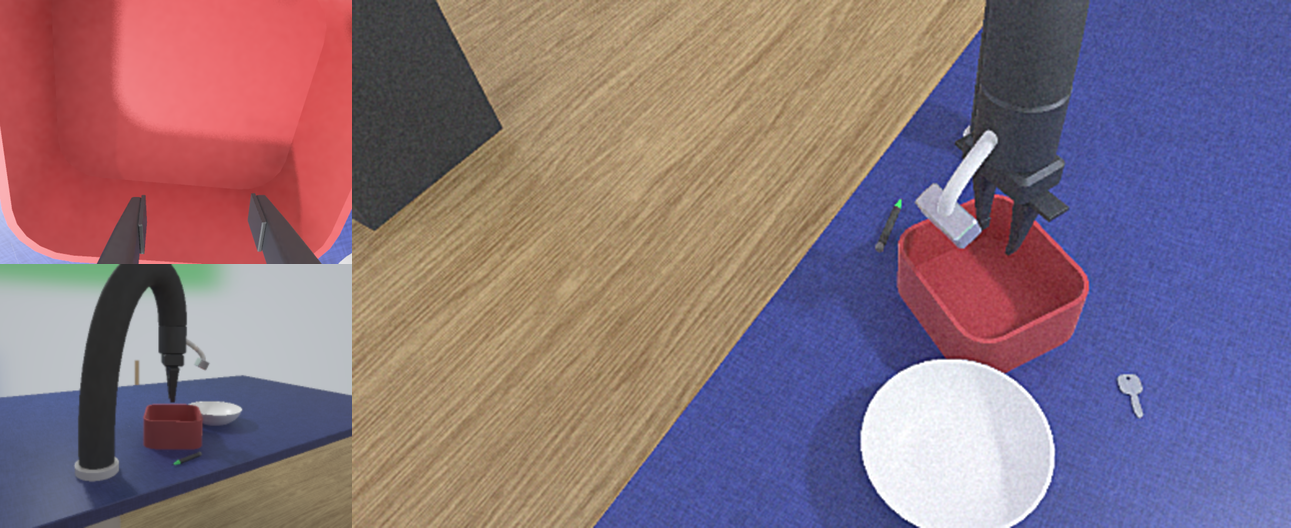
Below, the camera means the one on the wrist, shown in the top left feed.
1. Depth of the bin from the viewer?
0.206 meters.
